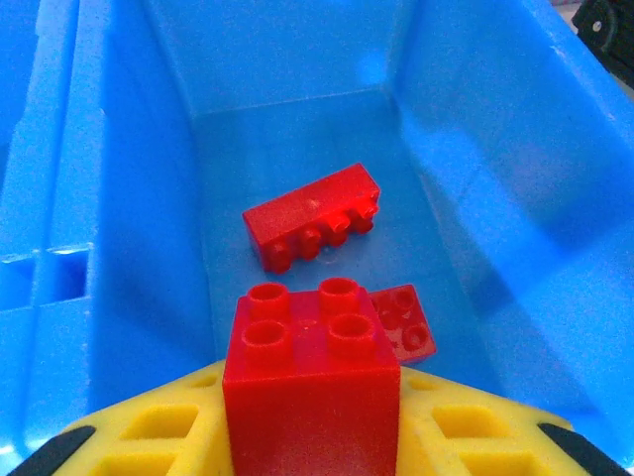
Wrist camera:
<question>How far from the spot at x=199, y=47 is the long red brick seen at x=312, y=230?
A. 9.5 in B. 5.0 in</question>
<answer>B</answer>
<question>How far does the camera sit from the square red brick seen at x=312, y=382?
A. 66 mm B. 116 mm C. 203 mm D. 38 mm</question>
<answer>A</answer>
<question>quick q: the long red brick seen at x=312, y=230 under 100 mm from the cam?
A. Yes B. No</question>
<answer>B</answer>
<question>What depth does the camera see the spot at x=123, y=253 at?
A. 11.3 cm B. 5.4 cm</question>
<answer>A</answer>
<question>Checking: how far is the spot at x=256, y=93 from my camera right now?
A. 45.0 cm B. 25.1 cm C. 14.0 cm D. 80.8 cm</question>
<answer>B</answer>
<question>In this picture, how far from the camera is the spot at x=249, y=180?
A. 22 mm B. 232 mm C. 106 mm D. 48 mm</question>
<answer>B</answer>
